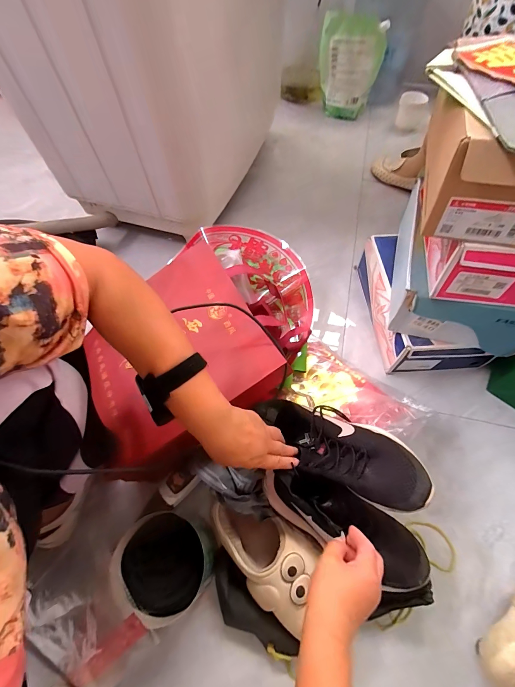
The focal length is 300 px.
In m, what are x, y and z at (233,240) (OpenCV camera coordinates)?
(-0.053, -0.239, 0.721)

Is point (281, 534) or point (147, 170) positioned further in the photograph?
point (147, 170)

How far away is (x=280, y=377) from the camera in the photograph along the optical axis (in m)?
0.506

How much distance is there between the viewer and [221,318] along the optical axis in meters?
0.555

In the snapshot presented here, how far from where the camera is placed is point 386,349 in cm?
65.9

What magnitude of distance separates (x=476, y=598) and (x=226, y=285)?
0.669 metres

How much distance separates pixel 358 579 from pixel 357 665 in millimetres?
276

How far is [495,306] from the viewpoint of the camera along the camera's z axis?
48.0cm

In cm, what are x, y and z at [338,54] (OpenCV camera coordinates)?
(28.1, -98.7, 107.0)

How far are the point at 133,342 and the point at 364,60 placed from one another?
4.209 feet

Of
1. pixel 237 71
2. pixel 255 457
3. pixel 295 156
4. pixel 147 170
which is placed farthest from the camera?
pixel 295 156

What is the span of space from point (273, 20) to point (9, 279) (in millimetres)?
1088

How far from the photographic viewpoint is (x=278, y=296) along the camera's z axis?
0.676 metres

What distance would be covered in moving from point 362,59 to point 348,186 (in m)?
0.430

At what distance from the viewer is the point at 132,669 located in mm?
439

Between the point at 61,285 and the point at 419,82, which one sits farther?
the point at 419,82

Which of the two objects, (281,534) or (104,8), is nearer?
(281,534)

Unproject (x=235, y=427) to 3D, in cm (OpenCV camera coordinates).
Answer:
(-2.5, 10.3, 36.7)

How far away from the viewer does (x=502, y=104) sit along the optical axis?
32.7cm

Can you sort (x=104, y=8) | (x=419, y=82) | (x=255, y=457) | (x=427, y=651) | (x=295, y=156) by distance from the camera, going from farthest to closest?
1. (x=419, y=82)
2. (x=295, y=156)
3. (x=104, y=8)
4. (x=427, y=651)
5. (x=255, y=457)

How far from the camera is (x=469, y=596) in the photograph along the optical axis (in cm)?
47.0

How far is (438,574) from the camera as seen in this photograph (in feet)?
1.609

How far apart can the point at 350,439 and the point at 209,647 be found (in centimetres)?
39.0
